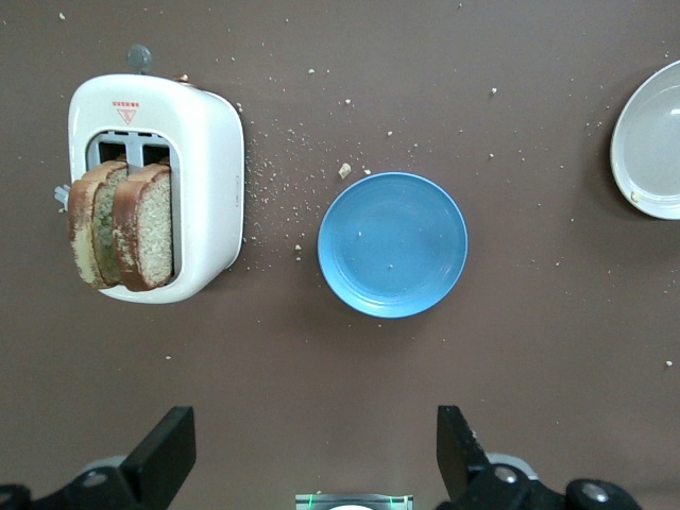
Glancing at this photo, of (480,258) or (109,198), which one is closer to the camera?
(109,198)

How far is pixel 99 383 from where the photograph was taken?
626 mm

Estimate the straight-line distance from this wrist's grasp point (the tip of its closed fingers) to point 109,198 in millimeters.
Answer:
303

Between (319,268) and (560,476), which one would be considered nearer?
(319,268)

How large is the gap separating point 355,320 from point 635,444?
0.498 meters

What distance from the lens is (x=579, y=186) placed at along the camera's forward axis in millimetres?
547

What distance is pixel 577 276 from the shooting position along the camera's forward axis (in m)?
0.579

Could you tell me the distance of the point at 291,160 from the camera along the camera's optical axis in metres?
0.540

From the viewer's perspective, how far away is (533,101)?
0.519 meters

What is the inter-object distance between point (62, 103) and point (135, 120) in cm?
23.6

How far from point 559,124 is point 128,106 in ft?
1.639

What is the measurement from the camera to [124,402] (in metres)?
0.635

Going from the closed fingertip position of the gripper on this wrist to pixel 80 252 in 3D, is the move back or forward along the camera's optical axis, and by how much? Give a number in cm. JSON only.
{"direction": "forward", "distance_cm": 17.1}

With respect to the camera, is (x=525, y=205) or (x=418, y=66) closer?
(x=418, y=66)

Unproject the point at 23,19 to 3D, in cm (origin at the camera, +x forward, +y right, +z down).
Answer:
(49.7, -38.7, -29.0)

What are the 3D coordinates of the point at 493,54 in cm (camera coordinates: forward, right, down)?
(50.6, 18.5, -25.4)

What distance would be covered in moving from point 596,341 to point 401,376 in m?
0.294

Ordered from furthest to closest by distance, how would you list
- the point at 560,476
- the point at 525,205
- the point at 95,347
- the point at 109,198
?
1. the point at 560,476
2. the point at 95,347
3. the point at 525,205
4. the point at 109,198

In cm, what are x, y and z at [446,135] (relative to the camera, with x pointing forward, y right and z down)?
(53.1, 13.3, -16.1)

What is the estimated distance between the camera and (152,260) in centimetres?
36.7

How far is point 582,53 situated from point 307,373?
0.565 meters

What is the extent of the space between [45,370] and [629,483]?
3.104ft

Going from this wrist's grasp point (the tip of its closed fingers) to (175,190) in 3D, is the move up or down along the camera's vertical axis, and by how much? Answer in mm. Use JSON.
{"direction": "up", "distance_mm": 128}

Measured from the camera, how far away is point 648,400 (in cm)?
63.0

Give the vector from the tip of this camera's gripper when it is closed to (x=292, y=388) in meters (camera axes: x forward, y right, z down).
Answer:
(0.464, -0.068, 0.134)

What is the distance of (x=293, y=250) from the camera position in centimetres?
57.2

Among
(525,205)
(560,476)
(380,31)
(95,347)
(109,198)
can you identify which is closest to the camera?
(109,198)
